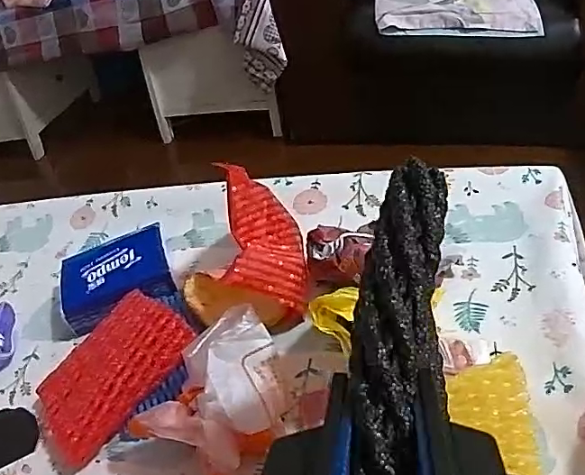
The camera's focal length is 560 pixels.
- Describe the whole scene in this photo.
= A table with a patterned white cover holds a Tempo box, pieces of textured netting in bright colours, and crumpled plastic packaging. A dark, rope-like piece of netting stands upright in front, at the gripper. Behind the table are a piece of white furniture draped with checked cloth and a dark seat with a light cloth on it.
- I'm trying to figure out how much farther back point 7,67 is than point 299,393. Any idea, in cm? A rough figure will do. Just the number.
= 125
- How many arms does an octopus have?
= Eight arms
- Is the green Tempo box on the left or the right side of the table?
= The Tempo box is on the left, but it is blue rather than green.
